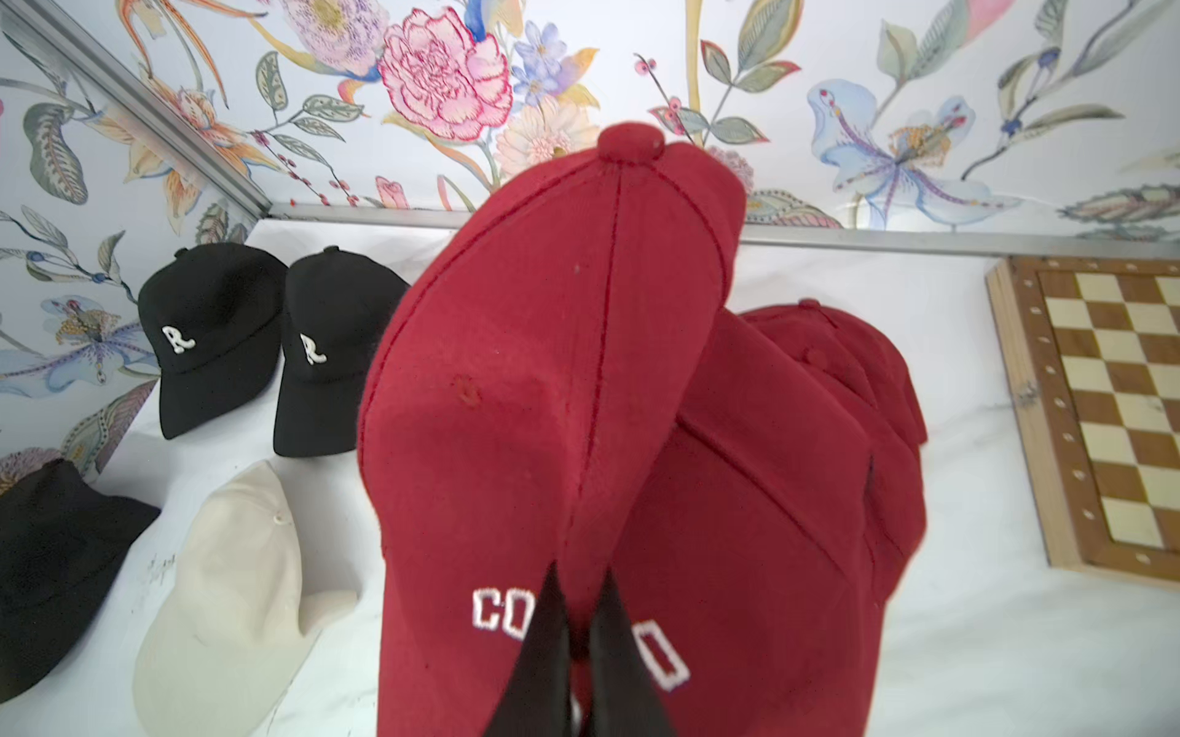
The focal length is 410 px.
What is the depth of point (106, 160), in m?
0.526
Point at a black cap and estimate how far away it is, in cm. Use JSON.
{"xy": [211, 300], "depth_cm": 49.1}
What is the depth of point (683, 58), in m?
0.368
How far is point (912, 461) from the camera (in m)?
0.265
